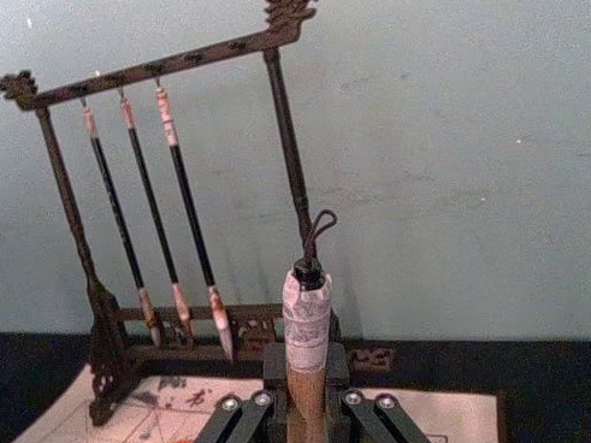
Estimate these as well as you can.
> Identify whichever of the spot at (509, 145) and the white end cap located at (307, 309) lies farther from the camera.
the spot at (509, 145)
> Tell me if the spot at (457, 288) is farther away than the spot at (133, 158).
no
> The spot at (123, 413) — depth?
512 millimetres
